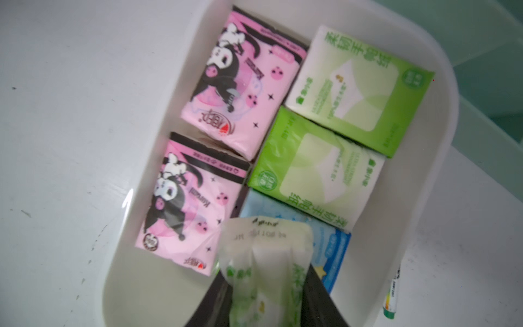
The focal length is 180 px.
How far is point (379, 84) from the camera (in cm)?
10.7
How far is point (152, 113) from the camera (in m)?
0.167
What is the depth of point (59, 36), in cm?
16.3
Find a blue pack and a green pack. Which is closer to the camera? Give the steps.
Blue pack: pixel (331, 248), depth ~ 11.6 cm
Green pack: pixel (266, 248), depth ~ 6.9 cm
Depths: 6.9 < 11.6
Closer to the camera: green pack
